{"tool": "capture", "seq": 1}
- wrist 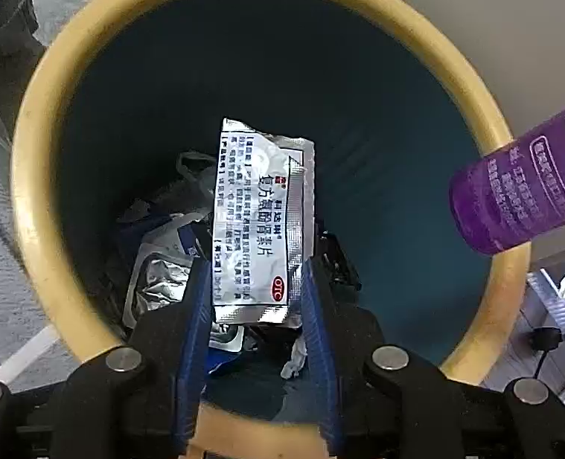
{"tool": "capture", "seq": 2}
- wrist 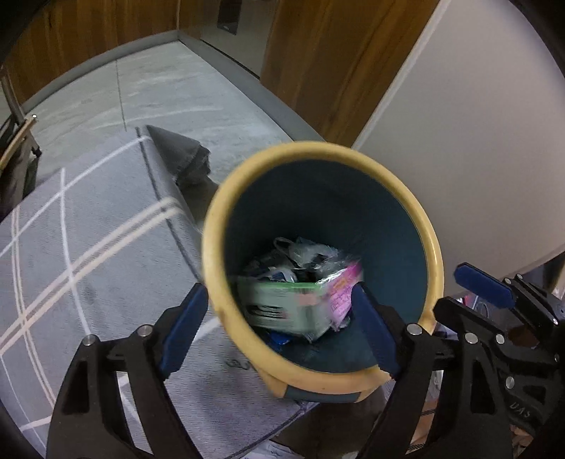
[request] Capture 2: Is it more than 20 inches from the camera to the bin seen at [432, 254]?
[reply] no
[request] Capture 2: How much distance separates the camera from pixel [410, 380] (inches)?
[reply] 1.8 inches
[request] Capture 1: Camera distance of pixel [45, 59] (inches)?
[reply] 6.4 inches
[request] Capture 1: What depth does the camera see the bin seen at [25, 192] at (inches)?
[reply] 5.8 inches
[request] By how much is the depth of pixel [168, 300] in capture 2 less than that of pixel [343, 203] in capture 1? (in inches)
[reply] 8.4 inches
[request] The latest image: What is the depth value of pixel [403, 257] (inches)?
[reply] 9.9 inches
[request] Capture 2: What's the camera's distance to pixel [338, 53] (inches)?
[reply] 12.6 inches
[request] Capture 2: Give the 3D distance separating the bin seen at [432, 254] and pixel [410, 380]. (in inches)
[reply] 8.5 inches
